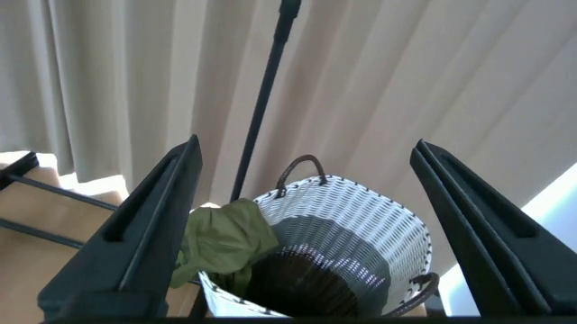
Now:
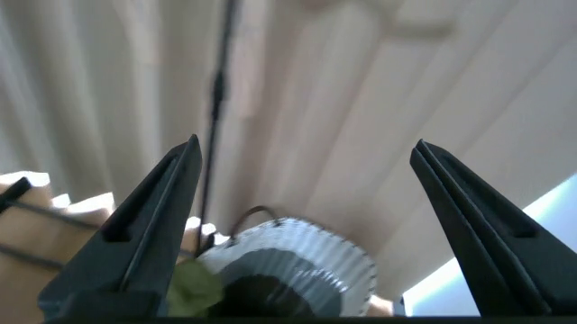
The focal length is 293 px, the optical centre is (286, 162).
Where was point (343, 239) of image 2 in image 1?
[390, 200]
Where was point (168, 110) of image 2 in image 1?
[209, 60]
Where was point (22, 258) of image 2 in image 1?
[25, 234]
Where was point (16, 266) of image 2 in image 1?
[19, 242]
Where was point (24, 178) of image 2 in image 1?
[33, 154]
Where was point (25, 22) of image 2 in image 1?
out of view
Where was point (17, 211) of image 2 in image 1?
[22, 186]
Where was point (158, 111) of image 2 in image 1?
[199, 59]
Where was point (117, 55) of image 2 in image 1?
out of view
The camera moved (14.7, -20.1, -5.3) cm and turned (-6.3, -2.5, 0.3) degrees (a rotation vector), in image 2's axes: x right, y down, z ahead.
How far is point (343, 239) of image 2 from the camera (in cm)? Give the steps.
Same point in image 1: (390, 200)
Lens distortion: small
Without the rotation = (390, 200) rotated by (6.3, 2.5, -0.3) degrees = (404, 167)
Parallax in y = 167 - 239 = -72 px
Pixels from centre = 167 - 162 = 5 px
Depth = (focal length × move down - pixels from centre × move ahead) / parallax = (293 × (-20.1) - 5 × (-5.3)) / (-72) = (-5889.3 - (-26.5)) / (-72) = -5862.8 / (-72) = 81.4 cm
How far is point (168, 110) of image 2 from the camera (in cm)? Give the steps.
Same point in image 1: (209, 60)
Lens distortion: small
Without the rotation = (209, 60) rotated by (6.3, 2.5, -0.3) degrees = (219, 24)
Parallax in y = 24 - 110 = -86 px
Pixels from centre = 24 - 162 = -138 px
Depth = (focal length × move down - pixels from centre × move ahead) / parallax = (293 × (-20.1) - (-138) × (-5.3)) / (-86) = (-5889.3 - 731.4) / (-86) = -6620.7 / (-86) = 77.0 cm
